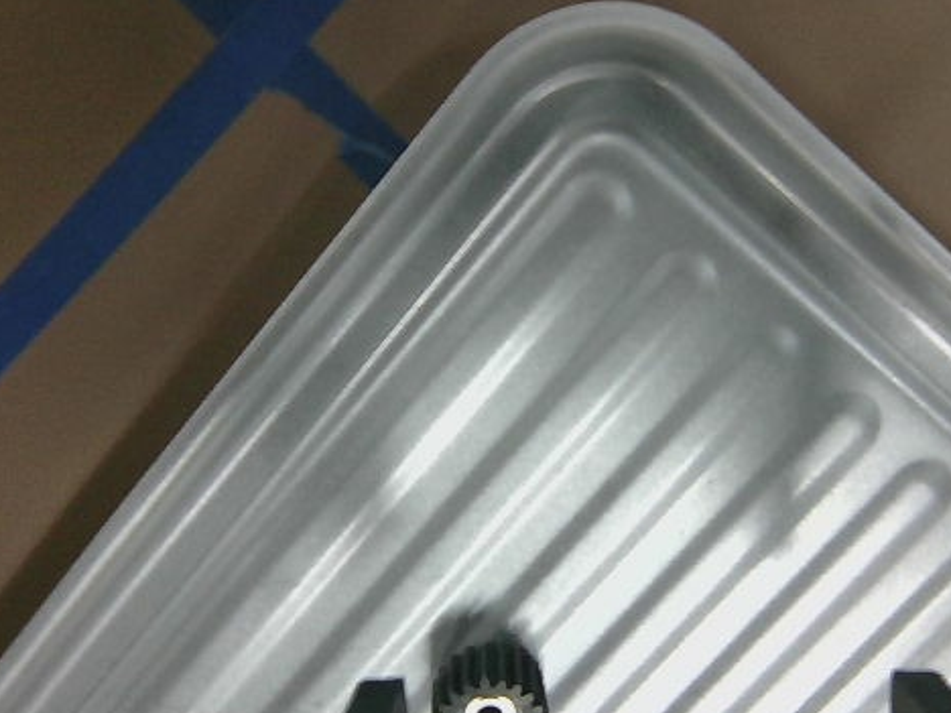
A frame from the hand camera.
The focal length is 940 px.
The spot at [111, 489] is 0.0 in above the table.
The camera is 6.5 in above the table.
